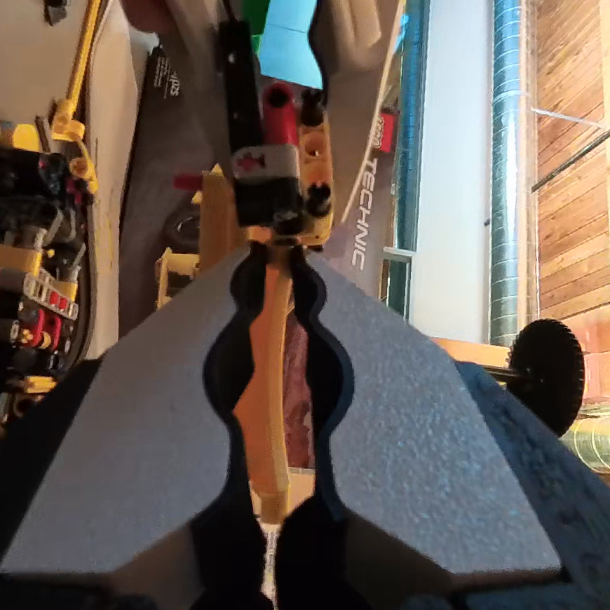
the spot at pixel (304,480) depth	0.543 m
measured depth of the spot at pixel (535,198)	4.868 m
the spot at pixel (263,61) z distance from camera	4.073 m
